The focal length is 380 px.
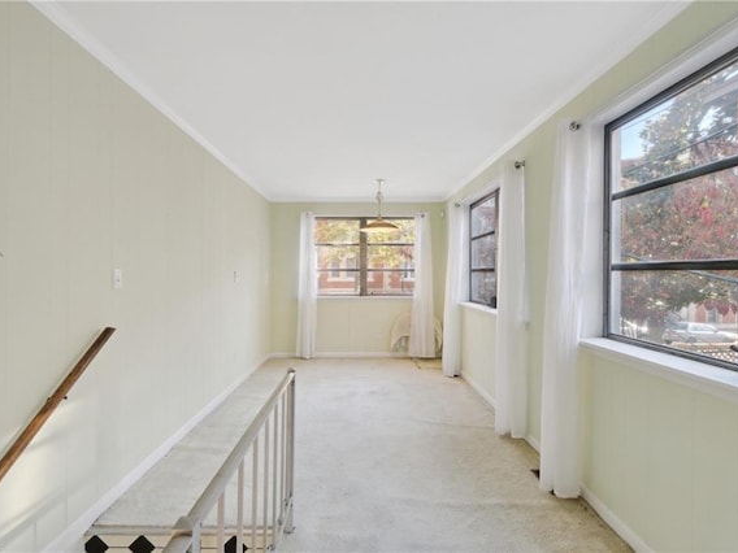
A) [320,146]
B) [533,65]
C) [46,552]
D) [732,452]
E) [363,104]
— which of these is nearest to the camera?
[732,452]

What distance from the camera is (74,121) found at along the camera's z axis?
190 centimetres

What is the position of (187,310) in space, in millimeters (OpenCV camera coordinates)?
(-1521, 289, 3185)

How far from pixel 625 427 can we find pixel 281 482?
1.78 meters

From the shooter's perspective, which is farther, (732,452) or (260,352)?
(260,352)

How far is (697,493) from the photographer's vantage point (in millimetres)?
1548

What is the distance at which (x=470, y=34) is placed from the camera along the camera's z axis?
6.14 ft

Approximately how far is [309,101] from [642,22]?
6.14 feet

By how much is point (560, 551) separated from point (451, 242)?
12.0ft

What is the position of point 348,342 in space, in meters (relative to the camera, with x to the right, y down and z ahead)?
(-0.33, 1.06, 6.14)

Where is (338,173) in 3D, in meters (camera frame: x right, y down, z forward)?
(-0.36, -1.22, 4.50)

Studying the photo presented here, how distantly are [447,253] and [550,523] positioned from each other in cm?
368

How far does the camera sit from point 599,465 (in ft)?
7.07

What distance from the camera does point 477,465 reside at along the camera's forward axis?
8.75ft

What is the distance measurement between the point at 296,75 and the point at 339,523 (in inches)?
101

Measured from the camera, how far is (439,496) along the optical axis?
7.50 feet

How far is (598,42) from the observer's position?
6.37 ft

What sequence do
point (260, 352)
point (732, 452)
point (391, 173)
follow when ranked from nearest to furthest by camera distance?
point (732, 452)
point (391, 173)
point (260, 352)

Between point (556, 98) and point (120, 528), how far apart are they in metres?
3.63

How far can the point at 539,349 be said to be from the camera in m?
2.87

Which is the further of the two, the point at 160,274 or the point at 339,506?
the point at 160,274

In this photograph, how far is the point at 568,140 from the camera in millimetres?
2227

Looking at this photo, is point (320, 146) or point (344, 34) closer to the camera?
point (344, 34)
